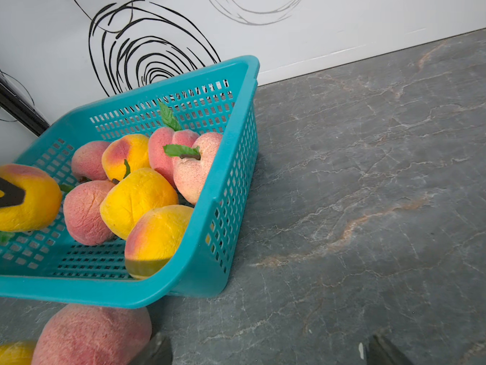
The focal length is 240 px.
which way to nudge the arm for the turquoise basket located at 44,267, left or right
left
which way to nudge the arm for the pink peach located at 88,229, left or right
left
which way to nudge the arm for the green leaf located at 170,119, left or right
left
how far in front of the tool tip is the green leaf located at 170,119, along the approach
25.1 cm
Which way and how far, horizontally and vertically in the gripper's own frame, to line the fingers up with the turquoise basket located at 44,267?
left by 30.6 cm / down by 15.5 cm
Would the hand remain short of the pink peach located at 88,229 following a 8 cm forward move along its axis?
yes
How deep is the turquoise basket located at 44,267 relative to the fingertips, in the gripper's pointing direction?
17.9 cm
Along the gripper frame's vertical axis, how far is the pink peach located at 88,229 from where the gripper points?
down by 8.7 cm
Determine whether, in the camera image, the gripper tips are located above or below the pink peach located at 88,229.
below
